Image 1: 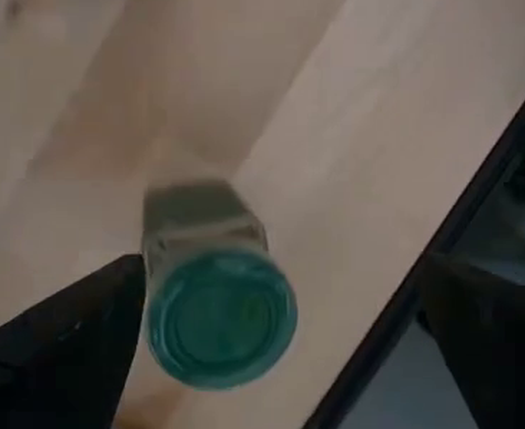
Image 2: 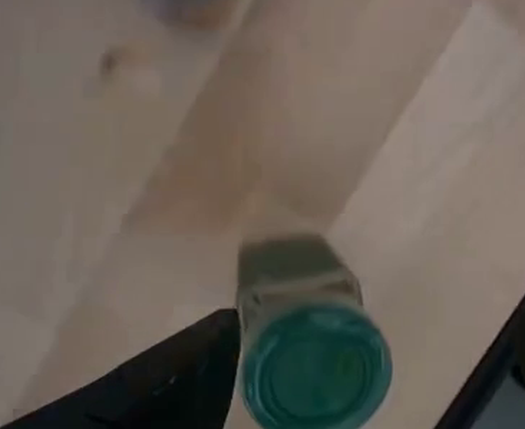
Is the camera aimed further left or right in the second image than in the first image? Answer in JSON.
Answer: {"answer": "left"}
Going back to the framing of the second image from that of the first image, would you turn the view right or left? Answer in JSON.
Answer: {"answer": "left"}
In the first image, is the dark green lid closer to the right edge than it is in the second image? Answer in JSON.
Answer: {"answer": "no"}
